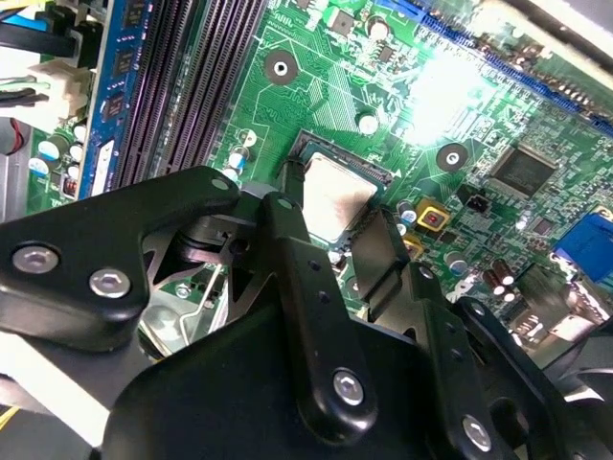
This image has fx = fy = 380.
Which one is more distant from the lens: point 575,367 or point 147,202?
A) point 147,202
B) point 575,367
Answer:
B) point 575,367
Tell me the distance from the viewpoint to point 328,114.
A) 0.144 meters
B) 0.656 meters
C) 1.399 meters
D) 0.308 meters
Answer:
A) 0.144 meters
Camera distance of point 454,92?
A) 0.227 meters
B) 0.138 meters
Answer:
B) 0.138 meters
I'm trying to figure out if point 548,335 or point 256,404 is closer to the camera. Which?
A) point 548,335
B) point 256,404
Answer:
B) point 256,404
